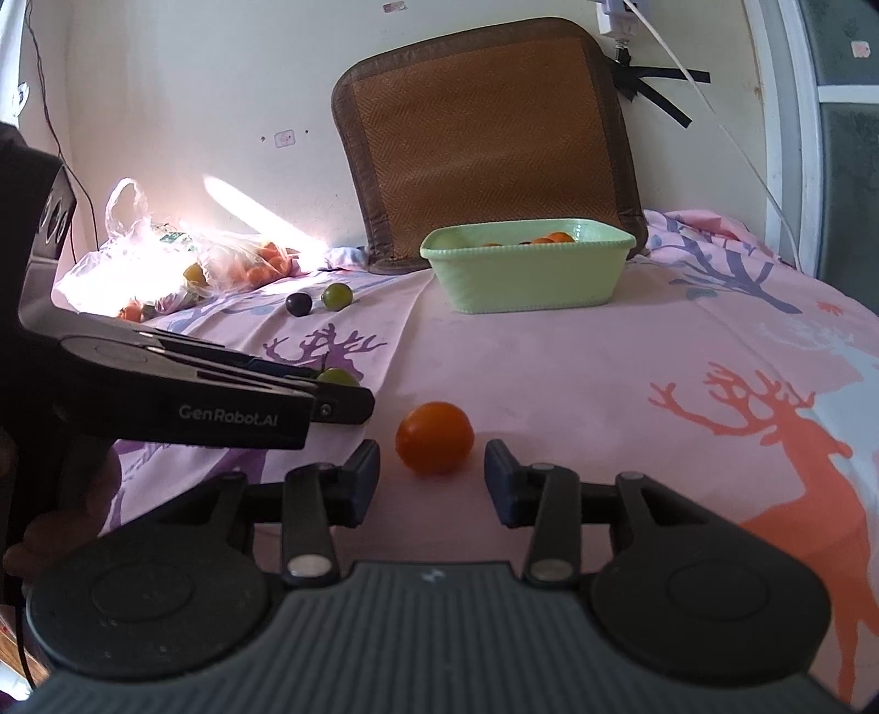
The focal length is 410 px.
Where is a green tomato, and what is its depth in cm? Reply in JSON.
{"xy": [337, 296], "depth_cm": 36.9}
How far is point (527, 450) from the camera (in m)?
0.172
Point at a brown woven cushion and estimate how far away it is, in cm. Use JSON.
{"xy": [501, 122], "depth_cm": 47.7}
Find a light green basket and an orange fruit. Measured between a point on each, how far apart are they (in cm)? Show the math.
Light green basket: pixel (508, 278), depth ≈ 29.5 cm
Orange fruit: pixel (434, 437), depth ≈ 14.2 cm
Difference in the image plane ≈ 10.1 cm
Depth difference = 29.5 - 14.2 = 15.3 cm
Straight-line distance = sqrt(difference in the image plane^2 + depth difference^2) = sqrt(10.1^2 + 15.3^2) = 18.3 cm
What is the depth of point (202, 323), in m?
0.388
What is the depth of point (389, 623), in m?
0.046
